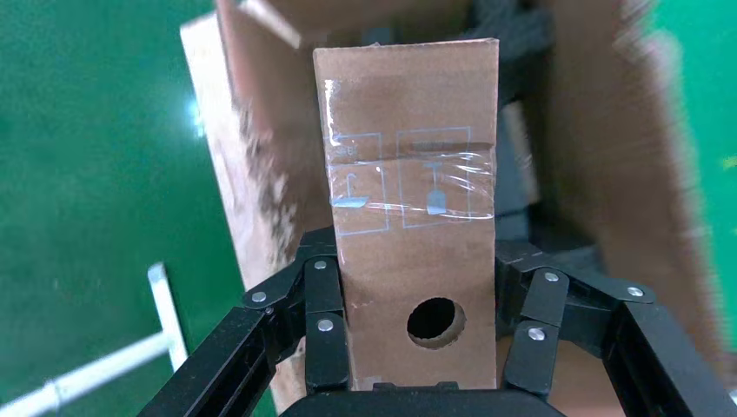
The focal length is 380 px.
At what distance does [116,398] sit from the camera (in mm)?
733

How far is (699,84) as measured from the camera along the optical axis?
39.5 cm

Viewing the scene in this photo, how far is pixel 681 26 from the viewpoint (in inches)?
15.37

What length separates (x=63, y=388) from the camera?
2.223 ft

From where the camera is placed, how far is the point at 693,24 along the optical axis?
1.274ft

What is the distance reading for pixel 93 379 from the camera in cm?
70.1

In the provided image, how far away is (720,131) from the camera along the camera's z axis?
39.6cm

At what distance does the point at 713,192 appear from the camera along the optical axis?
40.2cm

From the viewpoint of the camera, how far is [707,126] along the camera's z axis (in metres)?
0.398
